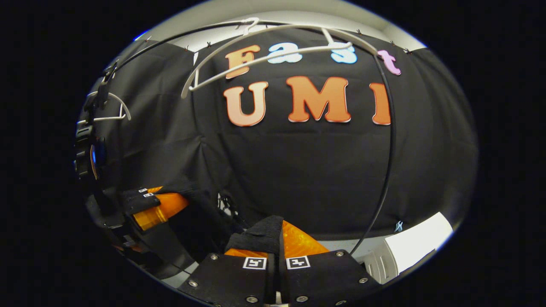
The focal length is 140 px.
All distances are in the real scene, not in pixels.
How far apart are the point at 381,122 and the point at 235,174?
110.8 centimetres

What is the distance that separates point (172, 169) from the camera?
0.724 meters

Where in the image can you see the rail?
[392, 141]

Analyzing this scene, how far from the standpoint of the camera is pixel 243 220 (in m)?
1.092

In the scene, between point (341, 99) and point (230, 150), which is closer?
point (341, 99)

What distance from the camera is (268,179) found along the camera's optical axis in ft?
3.006

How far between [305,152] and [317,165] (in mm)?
116

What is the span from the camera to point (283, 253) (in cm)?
7.2

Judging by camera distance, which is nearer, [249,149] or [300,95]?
[300,95]

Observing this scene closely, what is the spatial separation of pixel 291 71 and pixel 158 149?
3.331ft

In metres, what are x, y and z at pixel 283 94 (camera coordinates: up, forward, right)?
(0.433, 0.749, 0.061)

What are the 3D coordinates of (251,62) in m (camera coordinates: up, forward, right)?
(0.173, 0.170, -0.037)

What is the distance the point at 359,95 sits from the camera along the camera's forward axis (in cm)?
62.4

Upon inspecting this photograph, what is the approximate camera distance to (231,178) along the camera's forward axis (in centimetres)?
101.6

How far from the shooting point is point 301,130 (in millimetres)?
779

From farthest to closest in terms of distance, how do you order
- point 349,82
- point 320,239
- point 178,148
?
point 320,239, point 178,148, point 349,82

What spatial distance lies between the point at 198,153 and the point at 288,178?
27.19 inches

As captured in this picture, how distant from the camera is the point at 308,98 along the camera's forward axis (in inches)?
28.33
